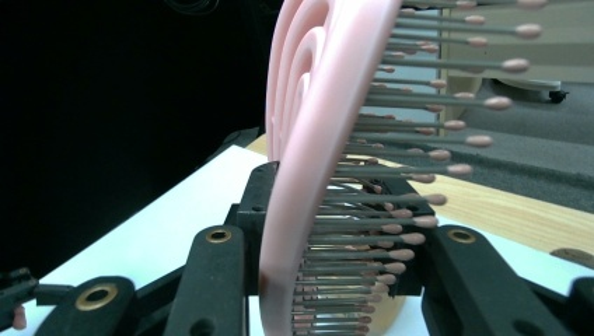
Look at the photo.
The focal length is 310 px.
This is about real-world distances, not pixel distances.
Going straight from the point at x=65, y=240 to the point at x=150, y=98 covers 23 inches.
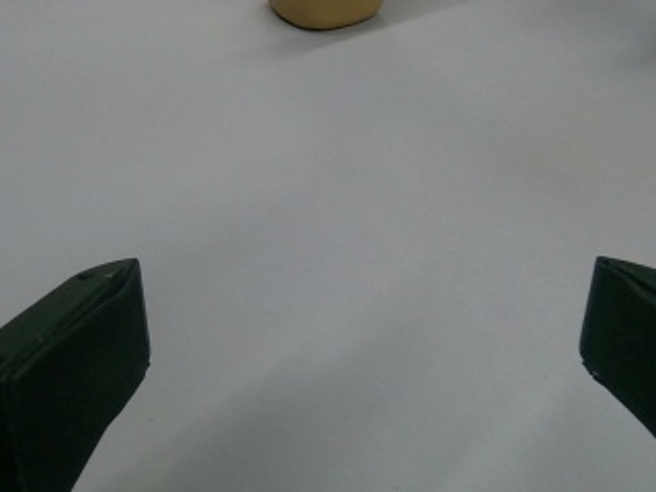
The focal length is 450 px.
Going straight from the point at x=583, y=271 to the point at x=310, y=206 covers 5 inches.
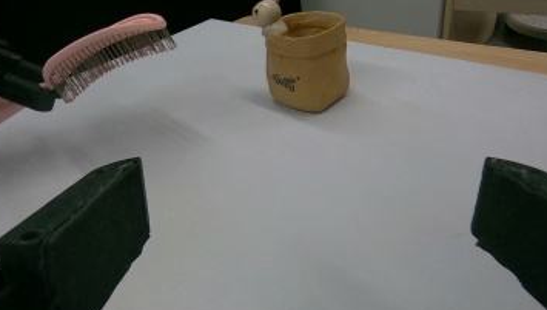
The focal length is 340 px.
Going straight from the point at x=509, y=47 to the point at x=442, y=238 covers 73 inches.
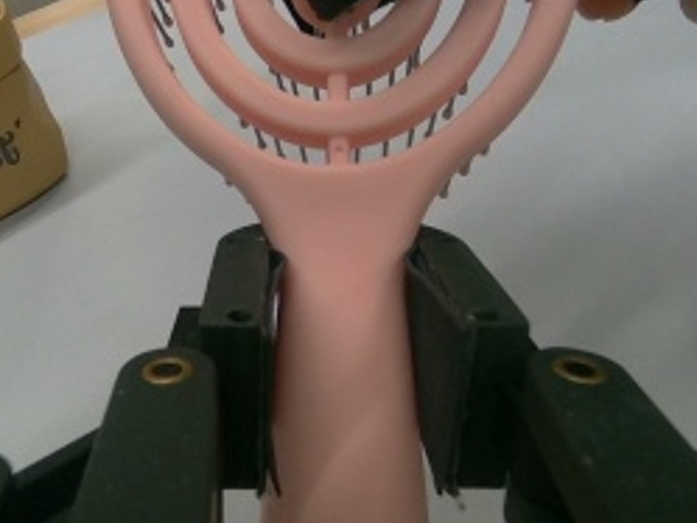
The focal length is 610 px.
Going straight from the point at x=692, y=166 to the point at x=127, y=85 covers 11 inches.
